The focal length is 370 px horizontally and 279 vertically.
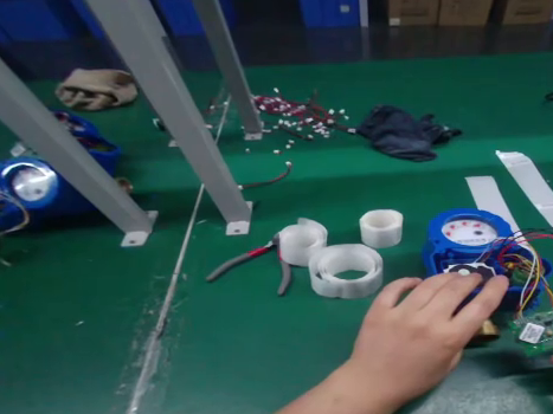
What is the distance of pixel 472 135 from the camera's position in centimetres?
68.0

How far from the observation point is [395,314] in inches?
10.03

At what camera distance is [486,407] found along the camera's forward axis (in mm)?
250

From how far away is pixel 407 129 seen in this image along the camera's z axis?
0.661m

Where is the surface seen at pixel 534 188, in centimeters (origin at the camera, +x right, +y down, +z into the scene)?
(39.7, -5.0, 51.7)

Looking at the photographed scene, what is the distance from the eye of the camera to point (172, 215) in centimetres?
62.5

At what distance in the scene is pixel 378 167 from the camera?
2.117ft

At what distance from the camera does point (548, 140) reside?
633 millimetres

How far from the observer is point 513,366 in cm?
29.4

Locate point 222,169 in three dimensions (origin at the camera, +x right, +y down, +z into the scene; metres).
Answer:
(-0.058, -0.055, 0.512)

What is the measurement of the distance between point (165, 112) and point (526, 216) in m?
0.461

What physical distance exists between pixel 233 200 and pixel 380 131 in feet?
1.087

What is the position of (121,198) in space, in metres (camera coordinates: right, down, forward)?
(-0.186, -0.005, 0.556)

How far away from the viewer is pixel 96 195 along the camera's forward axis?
0.532 m

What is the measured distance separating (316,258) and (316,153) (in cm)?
35.9
